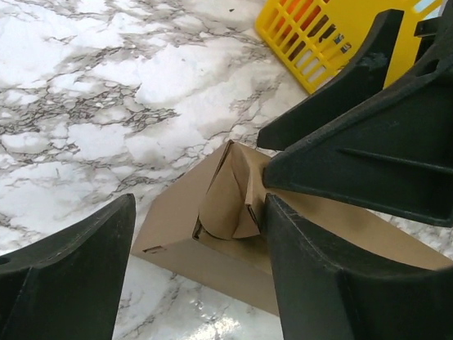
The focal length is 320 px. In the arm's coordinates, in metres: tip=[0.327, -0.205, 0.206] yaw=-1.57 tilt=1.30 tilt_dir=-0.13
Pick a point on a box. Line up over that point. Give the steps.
Box: at (199, 232)
Spot straight below the gripper: (125, 251)
Gap right in the picture ≈ 0.007 m
Gap up in the picture ≈ -0.010 m (measured parallel to the ground, though from here the point appears above the landing spot)
Picture right, in the arm's axes = (cos(yaw), sin(yaw)) = (cos(-1.57), sin(-1.57)) = (0.001, -1.000)
Picture up, in the arm's axes = (-sin(yaw), cos(yaw)) = (1.000, 0.001)
Move = gap right × picture right + gap up × picture up = 0.007 × (0.001, -1.000) + (-0.010) × (1.000, 0.001) = (-0.010, -0.007) m
New position = tip + move = (0.327, -0.205) + (-0.010, -0.007) = (0.317, -0.212) m
Distance to move = √((-0.010)² + (-0.007)²) = 0.012 m
Lined up before the move (within 0.02 m)? 0.012 < 0.02, so yes
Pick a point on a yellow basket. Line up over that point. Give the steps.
Yellow basket: at (321, 7)
Spot straight below the gripper: (125, 251)
Gap right in the picture ≈ 0.186 m
Gap up in the picture ≈ 0.284 m
Picture right, in the arm's axes = (cos(yaw), sin(yaw)) = (cos(-1.57), sin(-1.57)) = (0.001, -1.000)
Picture up, in the arm's axes = (-sin(yaw), cos(yaw)) = (1.000, 0.001)
Move = gap right × picture right + gap up × picture up = 0.186 × (0.001, -1.000) + 0.284 × (1.000, 0.001) = (0.284, -0.186) m
New position = tip + move = (0.327, -0.205) + (0.284, -0.186) = (0.611, -0.391) m
Distance to move = √(0.284² + (-0.186)²) = 0.339 m
Lined up before the move (within 0.02 m)? 0.339 ≥ 0.02, so no
